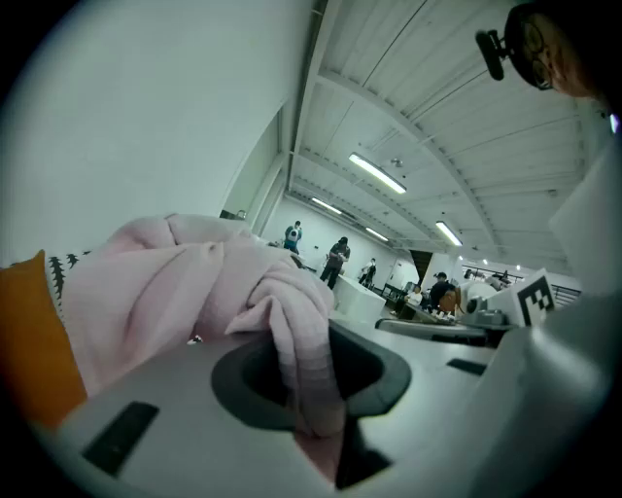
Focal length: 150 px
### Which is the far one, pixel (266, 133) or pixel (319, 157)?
Pixel (319, 157)

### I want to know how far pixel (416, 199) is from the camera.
About 9.7 ft

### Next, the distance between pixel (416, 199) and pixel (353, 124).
About 7.6 ft

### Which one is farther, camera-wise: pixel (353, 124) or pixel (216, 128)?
Pixel (353, 124)

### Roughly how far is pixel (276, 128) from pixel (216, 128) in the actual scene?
About 6.0 ft

